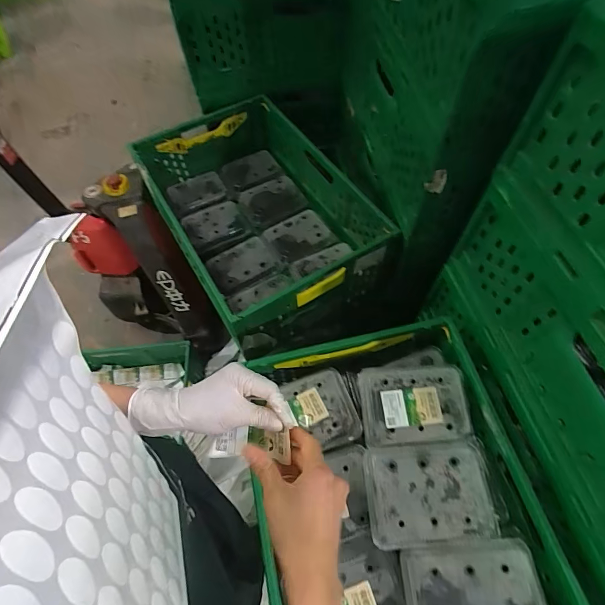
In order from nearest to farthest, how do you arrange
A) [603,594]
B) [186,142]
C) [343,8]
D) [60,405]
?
1. [60,405]
2. [603,594]
3. [343,8]
4. [186,142]

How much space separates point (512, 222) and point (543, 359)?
196 mm

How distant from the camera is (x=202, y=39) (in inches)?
35.36

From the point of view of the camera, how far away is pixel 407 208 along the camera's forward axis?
2.364 ft

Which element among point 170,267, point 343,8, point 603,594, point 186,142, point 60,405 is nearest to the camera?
point 60,405

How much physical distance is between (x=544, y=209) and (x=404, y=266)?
0.358 m

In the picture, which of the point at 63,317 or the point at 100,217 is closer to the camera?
the point at 63,317

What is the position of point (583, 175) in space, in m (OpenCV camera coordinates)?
(0.291, -0.131, 0.379)

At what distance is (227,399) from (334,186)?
67.0 cm

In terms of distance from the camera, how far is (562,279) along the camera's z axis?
436mm

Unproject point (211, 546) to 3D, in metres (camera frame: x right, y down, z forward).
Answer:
(-0.133, 0.356, 0.533)

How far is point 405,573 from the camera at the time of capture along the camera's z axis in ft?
1.599

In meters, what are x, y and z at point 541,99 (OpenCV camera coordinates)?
(0.270, -0.230, 0.413)

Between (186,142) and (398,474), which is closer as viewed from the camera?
(398,474)

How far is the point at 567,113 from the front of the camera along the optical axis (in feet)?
1.272

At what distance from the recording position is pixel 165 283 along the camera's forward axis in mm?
1125

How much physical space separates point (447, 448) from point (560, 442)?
148 millimetres

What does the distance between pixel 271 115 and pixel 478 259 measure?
0.687m

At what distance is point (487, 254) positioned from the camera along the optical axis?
0.569 meters

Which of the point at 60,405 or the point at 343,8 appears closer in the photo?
the point at 60,405

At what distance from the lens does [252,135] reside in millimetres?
1063

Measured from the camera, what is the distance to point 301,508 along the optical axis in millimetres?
295

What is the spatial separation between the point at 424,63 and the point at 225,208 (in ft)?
1.993
